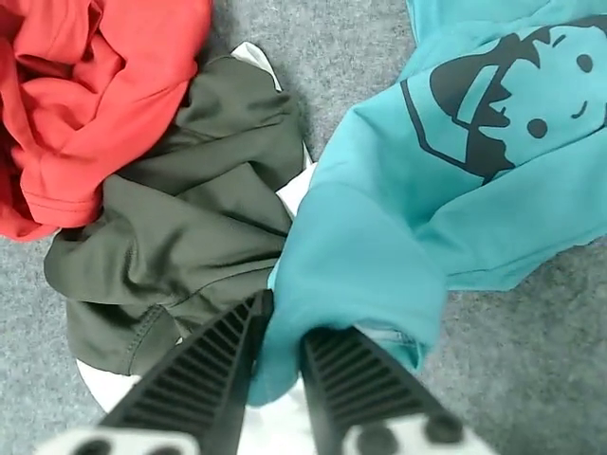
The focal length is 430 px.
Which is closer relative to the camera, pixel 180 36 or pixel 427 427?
pixel 427 427

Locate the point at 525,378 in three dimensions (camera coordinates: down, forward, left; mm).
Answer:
(85, 244, -127)

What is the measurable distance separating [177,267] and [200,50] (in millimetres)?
135

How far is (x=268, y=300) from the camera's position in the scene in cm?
12.6

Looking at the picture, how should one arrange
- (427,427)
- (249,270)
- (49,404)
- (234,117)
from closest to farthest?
1. (427,427)
2. (249,270)
3. (234,117)
4. (49,404)

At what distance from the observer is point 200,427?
0.081 metres

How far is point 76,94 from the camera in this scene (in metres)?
0.270

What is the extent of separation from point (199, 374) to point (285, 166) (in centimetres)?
18.1

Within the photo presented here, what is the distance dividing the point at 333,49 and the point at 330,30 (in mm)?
13

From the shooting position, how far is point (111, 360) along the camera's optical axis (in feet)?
0.765

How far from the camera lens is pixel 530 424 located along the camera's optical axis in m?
0.241

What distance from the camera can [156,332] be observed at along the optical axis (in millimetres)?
236

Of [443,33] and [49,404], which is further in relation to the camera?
[49,404]

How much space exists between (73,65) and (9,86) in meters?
0.043

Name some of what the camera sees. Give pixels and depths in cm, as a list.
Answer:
- white shirt (296, 188): 24.6 cm

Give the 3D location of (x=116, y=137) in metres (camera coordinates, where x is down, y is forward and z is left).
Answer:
(-0.052, 0.247, 0.107)

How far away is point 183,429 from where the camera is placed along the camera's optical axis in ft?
0.260

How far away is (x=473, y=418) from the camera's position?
0.247 metres
